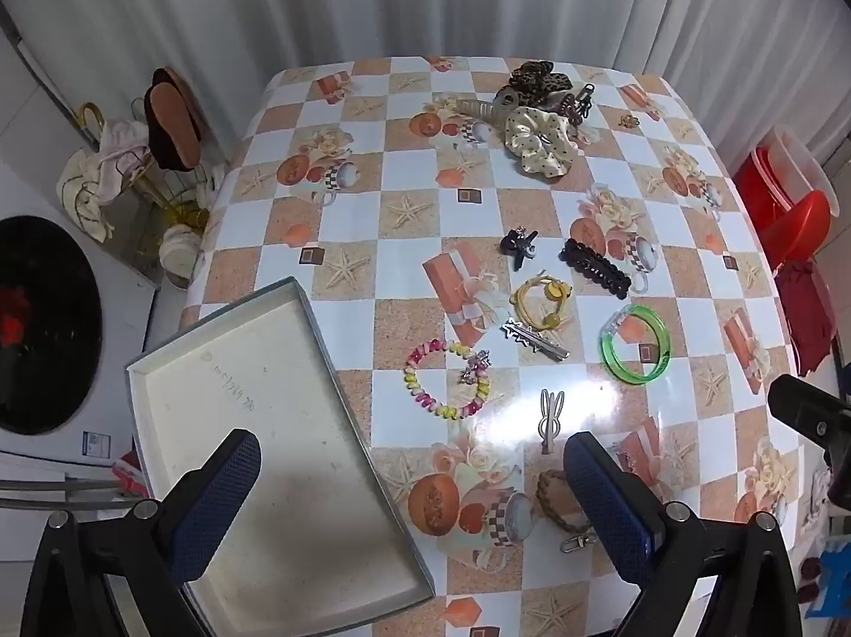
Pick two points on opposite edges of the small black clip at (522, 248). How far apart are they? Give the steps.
Real size ≈ 3.5 cm
Endpoints: (508, 231), (531, 258)
Size in pixels = √((531 - 508)² + (258 - 231)²) = 35 px
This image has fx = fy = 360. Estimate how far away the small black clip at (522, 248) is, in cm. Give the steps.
Distance from the camera = focal length × real size / size in pixels = 360 × 3.5 / 35 = 36.0 cm
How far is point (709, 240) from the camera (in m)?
0.337
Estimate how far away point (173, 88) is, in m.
0.534
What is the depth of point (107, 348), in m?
0.746
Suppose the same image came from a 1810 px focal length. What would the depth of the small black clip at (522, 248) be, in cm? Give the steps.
Distance from the camera = focal length × real size / size in pixels = 1810 × 3.5 / 35 = 181.0 cm
